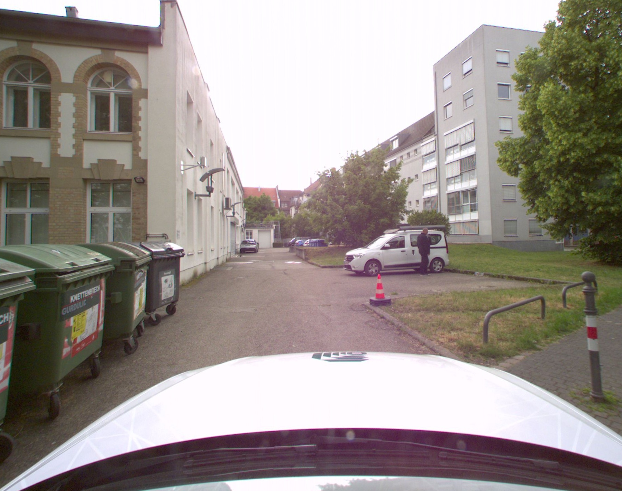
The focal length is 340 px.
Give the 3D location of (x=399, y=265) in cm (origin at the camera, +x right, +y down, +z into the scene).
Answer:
(351, 76, 1300)

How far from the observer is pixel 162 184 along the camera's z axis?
407 inches

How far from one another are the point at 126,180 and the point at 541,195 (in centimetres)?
1709

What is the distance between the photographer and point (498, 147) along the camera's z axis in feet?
52.8

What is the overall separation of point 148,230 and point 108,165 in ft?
7.21

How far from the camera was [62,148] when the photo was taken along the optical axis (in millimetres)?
10046

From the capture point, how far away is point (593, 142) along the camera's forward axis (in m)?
12.1

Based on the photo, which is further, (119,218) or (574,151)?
(574,151)

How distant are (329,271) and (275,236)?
6391 centimetres

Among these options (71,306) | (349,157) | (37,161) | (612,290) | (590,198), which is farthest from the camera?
(349,157)

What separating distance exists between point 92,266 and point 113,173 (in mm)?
7702

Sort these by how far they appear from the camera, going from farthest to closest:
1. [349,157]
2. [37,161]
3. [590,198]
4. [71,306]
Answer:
[349,157]
[590,198]
[37,161]
[71,306]

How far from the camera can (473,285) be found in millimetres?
9276

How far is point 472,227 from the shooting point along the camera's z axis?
3050 cm

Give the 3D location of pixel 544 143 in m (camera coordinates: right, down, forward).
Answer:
(10.70, -4.63, 14.36)

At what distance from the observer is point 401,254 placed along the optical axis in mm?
13047

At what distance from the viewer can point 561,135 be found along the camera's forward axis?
12413 mm

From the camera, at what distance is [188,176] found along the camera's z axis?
12.1 meters

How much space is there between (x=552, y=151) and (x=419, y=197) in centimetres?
2656

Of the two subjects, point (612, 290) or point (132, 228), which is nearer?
point (612, 290)

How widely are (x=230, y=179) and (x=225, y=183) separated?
18.9ft

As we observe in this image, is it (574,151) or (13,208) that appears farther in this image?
(574,151)

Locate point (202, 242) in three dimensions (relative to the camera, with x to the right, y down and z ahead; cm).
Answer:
(-469, -16, 1513)
